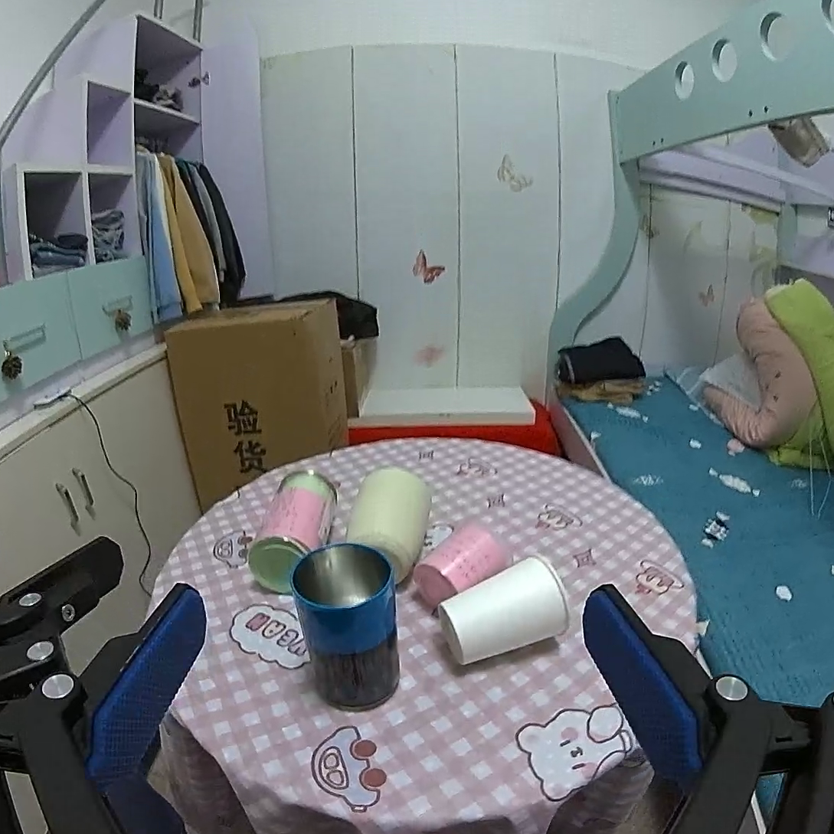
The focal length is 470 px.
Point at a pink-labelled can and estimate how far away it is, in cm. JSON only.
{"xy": [469, 554], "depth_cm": 39.5}
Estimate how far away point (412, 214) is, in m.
1.651
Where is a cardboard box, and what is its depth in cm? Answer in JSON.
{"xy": [257, 378], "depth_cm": 122.7}
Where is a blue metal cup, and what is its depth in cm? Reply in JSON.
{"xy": [342, 586], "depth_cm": 29.8}
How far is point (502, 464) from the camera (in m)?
0.652
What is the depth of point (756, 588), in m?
0.700
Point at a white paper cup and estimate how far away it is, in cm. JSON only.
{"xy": [512, 609], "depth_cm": 33.3}
